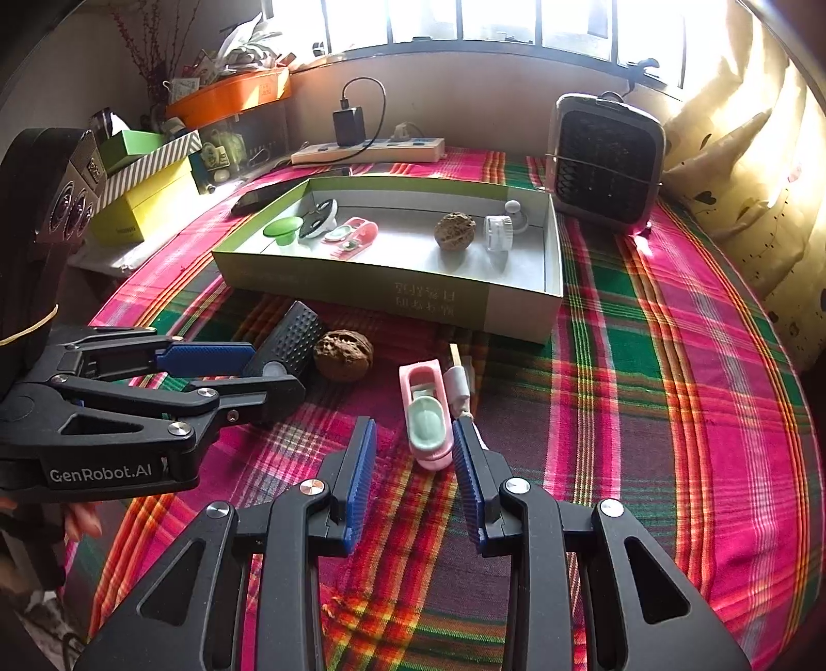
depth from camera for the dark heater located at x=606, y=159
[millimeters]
~211 mm
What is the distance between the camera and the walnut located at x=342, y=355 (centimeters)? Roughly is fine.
~14 cm
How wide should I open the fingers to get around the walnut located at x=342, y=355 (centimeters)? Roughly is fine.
~3 cm
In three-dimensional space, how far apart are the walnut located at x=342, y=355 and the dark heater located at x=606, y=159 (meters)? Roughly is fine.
~0.28 m
